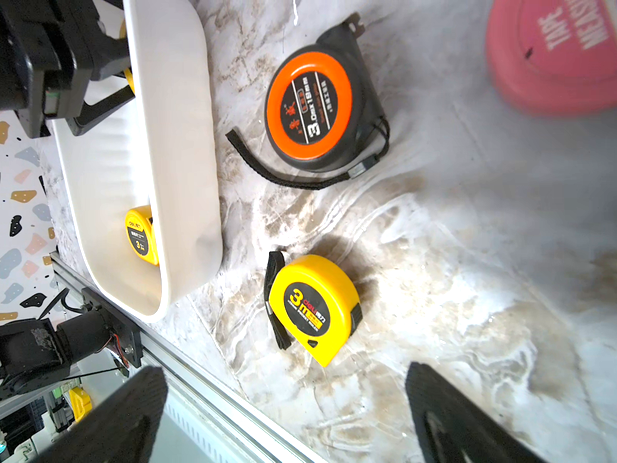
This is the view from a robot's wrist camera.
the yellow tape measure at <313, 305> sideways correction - Right by 1.5 cm.
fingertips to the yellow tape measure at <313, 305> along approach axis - 5.9 cm.
